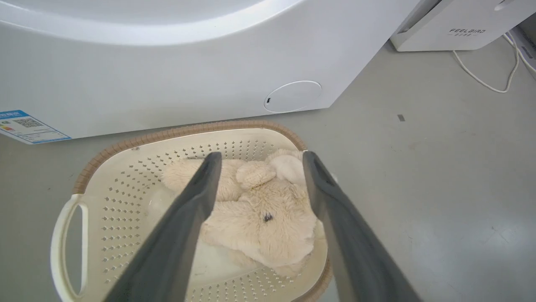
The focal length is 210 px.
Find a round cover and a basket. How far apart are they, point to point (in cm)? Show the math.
Round cover: pixel (293, 95), depth ≈ 39.4 cm
Basket: pixel (121, 145), depth ≈ 25.7 cm
Difference in the image plane ≈ 25.3 cm
Depth difference = 39.4 - 25.7 = 13.7 cm
Distance = sqrt(difference in the image plane^2 + depth difference^2) = sqrt(25.3^2 + 13.7^2) = 28.8 cm
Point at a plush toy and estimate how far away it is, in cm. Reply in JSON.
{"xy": [259, 205], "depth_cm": 25.0}
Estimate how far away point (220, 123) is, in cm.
29.0
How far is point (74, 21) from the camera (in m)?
0.193
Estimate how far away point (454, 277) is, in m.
0.408
